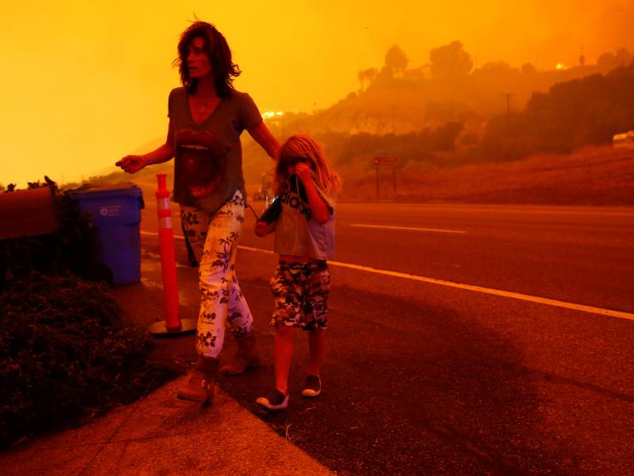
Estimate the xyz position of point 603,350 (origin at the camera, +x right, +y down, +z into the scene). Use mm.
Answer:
(2073, 813, 4103)

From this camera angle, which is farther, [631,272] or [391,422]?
[631,272]

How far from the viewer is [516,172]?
36841 millimetres

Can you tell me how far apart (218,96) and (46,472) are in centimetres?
235

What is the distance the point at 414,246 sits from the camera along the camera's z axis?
9.42 metres

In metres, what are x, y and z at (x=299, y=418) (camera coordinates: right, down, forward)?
(-0.10, 1.03, 3.18)

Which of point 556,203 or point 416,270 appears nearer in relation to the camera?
point 416,270

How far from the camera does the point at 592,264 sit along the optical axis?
7.22 meters

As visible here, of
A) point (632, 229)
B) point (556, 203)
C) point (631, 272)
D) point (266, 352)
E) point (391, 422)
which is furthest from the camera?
point (556, 203)

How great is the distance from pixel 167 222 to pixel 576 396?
3.52 meters

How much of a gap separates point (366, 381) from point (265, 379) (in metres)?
0.70

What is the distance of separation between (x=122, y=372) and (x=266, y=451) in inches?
62.4

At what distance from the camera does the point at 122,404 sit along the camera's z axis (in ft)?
11.5

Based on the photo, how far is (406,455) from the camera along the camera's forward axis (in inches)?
108

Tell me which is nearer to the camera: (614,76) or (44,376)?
(44,376)

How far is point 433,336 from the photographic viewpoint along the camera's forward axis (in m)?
4.62

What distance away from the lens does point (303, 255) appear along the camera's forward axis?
3.35 meters

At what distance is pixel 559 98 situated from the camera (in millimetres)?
68800

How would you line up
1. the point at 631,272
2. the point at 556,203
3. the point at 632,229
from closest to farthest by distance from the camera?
the point at 631,272 < the point at 632,229 < the point at 556,203

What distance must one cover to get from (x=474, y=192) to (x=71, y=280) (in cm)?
2554

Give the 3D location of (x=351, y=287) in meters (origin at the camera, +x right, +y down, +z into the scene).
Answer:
(0.40, 0.58, 6.63)

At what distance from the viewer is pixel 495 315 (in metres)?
5.16

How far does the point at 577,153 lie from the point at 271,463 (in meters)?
56.0
